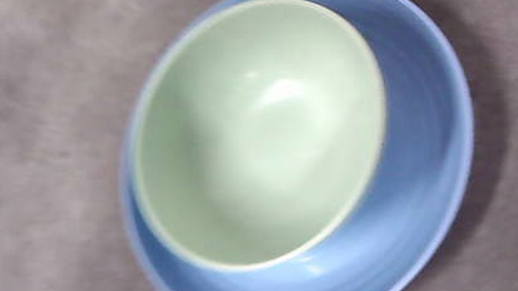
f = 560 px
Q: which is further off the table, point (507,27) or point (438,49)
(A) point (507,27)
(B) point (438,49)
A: B
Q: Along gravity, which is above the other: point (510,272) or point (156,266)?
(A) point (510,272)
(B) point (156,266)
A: B
